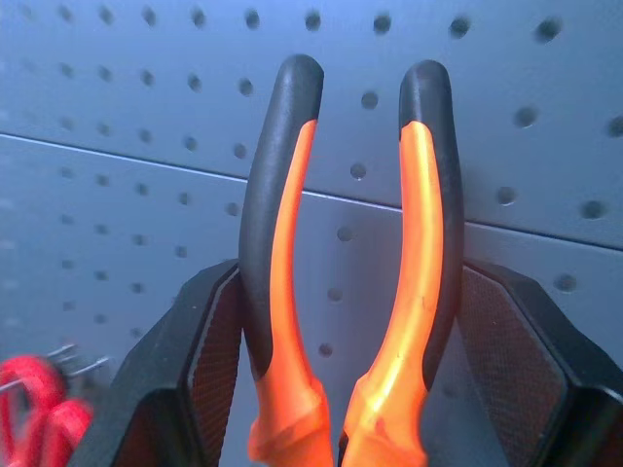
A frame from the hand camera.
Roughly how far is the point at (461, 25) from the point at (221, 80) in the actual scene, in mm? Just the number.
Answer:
87
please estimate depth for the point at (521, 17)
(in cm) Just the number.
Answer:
11.3
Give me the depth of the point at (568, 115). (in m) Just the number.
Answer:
0.113
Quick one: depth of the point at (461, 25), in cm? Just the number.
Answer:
11.9
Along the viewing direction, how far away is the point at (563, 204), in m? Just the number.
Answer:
0.117
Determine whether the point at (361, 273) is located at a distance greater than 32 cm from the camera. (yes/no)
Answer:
no
